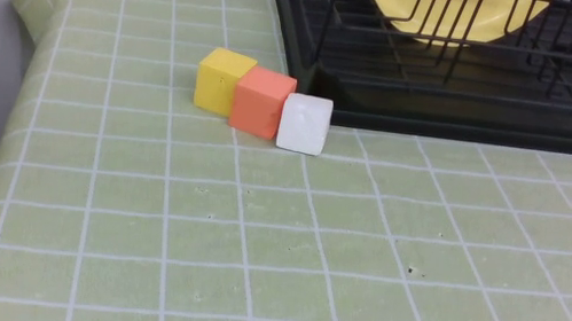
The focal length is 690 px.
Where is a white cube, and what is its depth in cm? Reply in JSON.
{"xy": [305, 114], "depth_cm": 47.9}
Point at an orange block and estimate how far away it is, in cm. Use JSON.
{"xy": [263, 89], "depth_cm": 48.8}
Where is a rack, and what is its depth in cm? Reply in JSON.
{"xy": [501, 91], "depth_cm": 56.7}
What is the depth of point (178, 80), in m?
0.550
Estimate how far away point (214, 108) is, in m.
0.519
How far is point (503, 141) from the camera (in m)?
0.542
